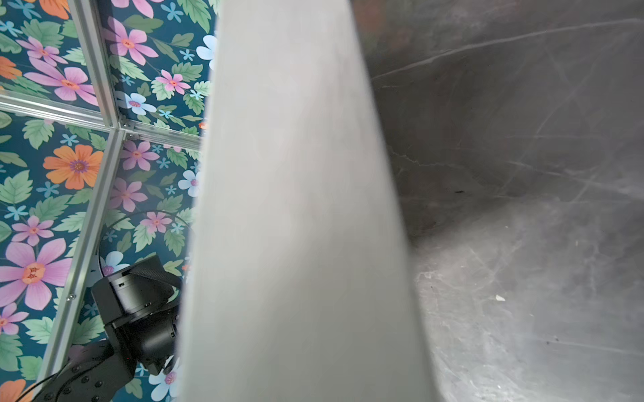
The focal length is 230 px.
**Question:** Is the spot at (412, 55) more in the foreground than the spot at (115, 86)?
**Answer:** Yes.

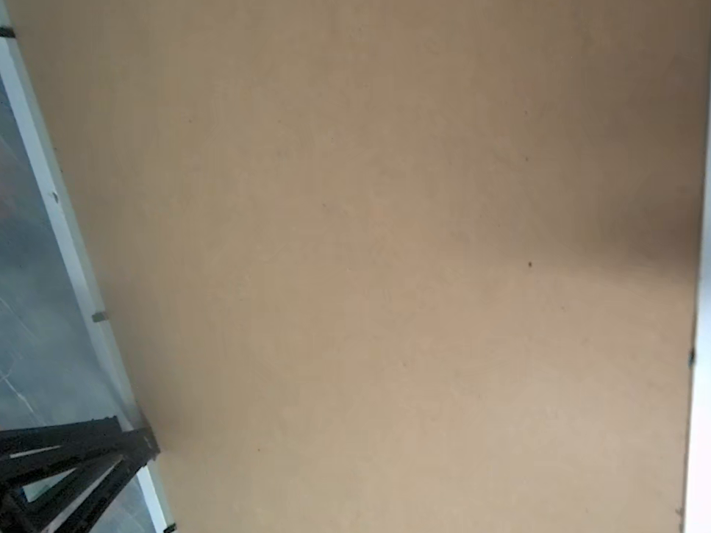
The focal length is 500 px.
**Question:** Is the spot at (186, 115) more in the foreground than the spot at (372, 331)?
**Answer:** No.

